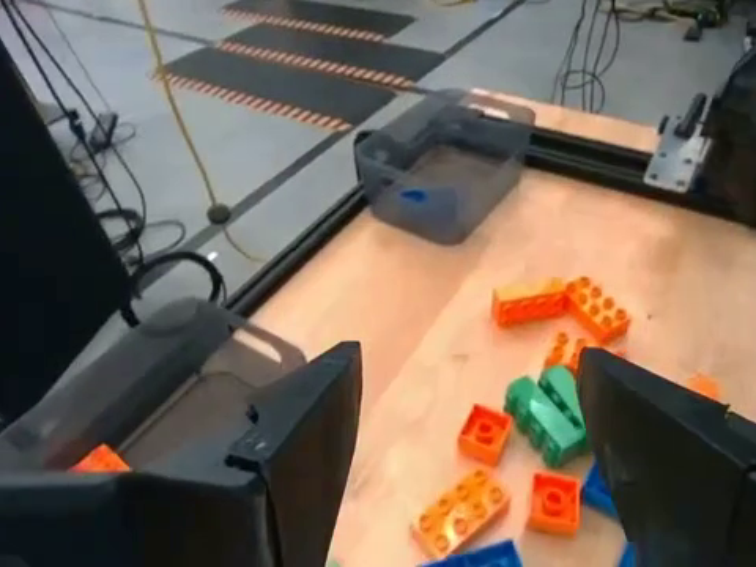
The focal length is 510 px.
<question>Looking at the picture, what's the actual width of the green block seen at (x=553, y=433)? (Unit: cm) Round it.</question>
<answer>Just about 3 centimeters.</answer>
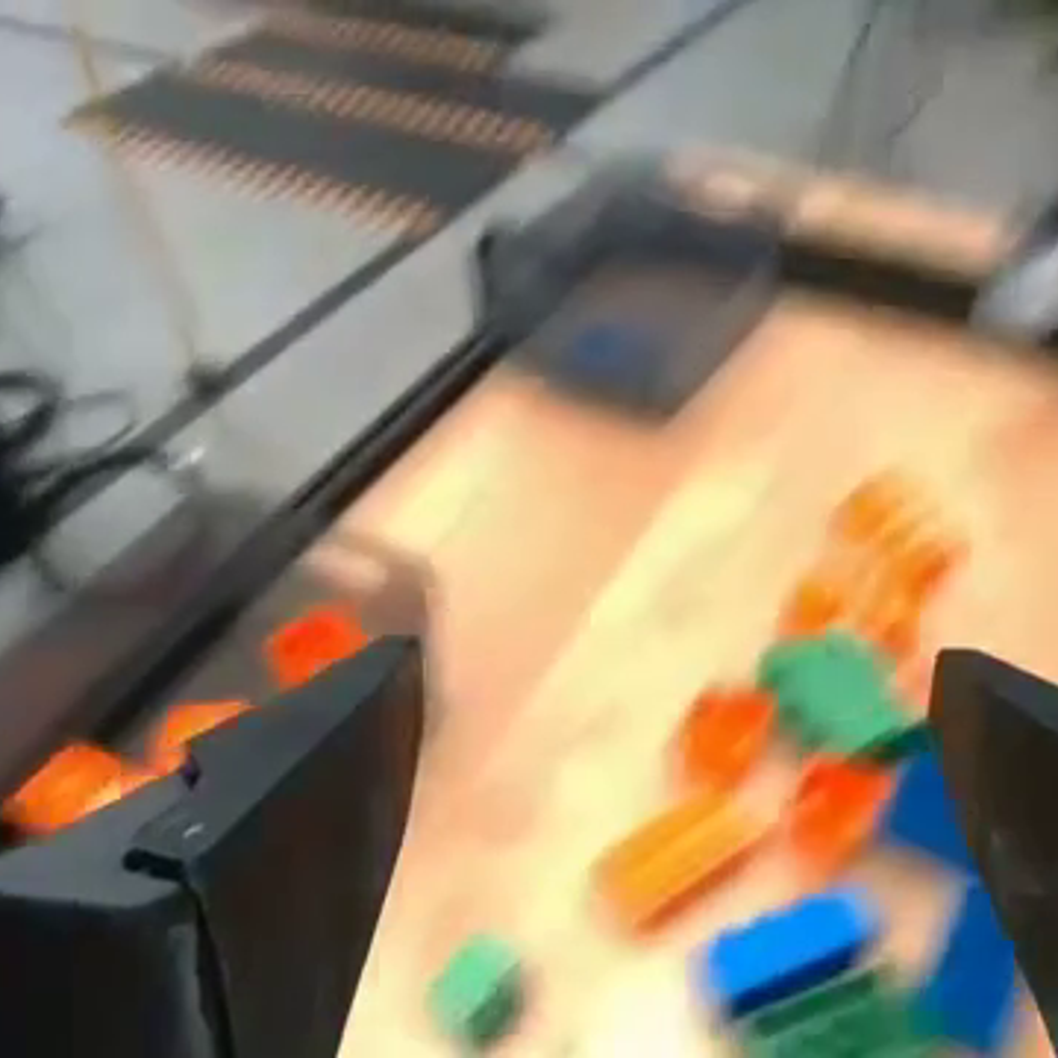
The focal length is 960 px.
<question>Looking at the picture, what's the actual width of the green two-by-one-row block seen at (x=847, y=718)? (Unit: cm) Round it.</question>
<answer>Just about 5 centimeters.</answer>
